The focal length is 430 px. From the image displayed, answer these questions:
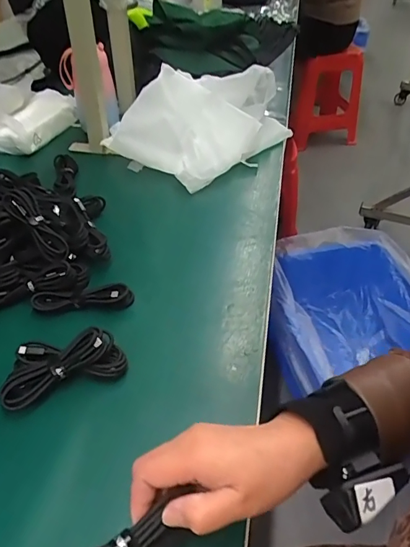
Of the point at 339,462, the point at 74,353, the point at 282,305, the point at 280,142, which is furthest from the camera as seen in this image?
the point at 282,305

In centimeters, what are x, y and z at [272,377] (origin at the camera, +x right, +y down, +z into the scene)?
(19.7, 30.4, 126.9)

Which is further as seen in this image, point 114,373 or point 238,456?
point 114,373

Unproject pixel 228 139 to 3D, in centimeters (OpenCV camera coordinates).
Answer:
(3.9, -22.6, 73.2)

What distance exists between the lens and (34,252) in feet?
1.817

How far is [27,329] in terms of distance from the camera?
0.499 meters

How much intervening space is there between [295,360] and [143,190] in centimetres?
62.8

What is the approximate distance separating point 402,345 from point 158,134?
3.213 ft

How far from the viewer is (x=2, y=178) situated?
2.169 ft

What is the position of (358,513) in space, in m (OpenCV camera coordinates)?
(0.106, 0.166, 0.300)

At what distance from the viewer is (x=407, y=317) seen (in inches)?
48.87

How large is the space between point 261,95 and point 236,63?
0.224 metres

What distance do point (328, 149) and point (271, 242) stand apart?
2.172 meters

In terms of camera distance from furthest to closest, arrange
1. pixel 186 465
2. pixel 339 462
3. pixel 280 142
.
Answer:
pixel 280 142 > pixel 339 462 > pixel 186 465

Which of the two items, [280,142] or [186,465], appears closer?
[186,465]

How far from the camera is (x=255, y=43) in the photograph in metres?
1.041

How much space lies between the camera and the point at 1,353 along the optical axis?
47.6 centimetres

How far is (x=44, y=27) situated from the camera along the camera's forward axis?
95.7 cm

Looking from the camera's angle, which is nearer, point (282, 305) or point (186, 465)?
point (186, 465)

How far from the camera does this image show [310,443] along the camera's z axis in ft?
0.991

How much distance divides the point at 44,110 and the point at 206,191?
371mm

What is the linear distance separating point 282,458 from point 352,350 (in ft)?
3.822

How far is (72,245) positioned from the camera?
1.767 ft
